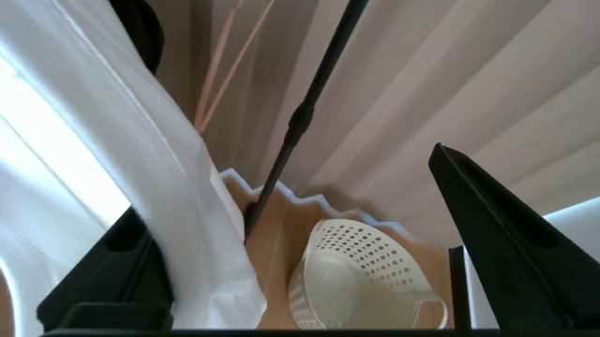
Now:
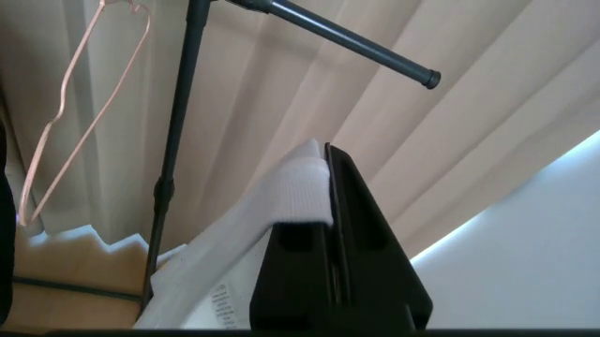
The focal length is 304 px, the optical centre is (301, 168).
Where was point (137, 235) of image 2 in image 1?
[234, 170]
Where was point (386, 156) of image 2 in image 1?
[541, 100]
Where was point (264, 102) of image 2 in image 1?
[399, 27]
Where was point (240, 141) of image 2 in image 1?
[358, 76]
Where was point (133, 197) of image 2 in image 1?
[236, 132]
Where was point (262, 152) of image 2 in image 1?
[382, 89]
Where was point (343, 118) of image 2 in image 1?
[499, 48]
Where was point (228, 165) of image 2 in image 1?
[338, 103]
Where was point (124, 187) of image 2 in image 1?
[229, 122]
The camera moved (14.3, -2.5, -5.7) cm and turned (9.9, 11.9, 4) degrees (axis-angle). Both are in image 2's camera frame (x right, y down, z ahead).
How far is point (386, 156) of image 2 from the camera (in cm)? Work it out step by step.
Match in image 1: (541, 100)
Lens distortion: small
Without the rotation = (541, 100) rotated by (-9.9, -11.9, -4) degrees = (445, 147)
Disparity in x = 445 − 386 = 59 px
Pixels from centre = 445 − 301 = 144 px
Depth = (focal length × move right − pixels from centre × move ahead) ÷ disparity = (304 × 14.3 − 144 × (-5.7)) ÷ 59 = (4347.2 − (-820.8)) ÷ 59 = 5168 ÷ 59 = 87.6 cm
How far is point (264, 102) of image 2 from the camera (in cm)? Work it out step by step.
Match in image 1: (399, 27)
Lens distortion: small
Without the rotation = (399, 27) rotated by (-9.9, -11.9, -4) degrees = (322, 87)
Disparity in x = 322 − 264 = 58 px
Pixels from centre = 322 − 301 = 21 px
Depth = (focal length × move right − pixels from centre × move ahead) ÷ disparity = (304 × 14.3 − 21 × (-5.7)) ÷ 58 = (4347.2 − (-119.7)) ÷ 58 = 4466.9 ÷ 58 = 77.0 cm
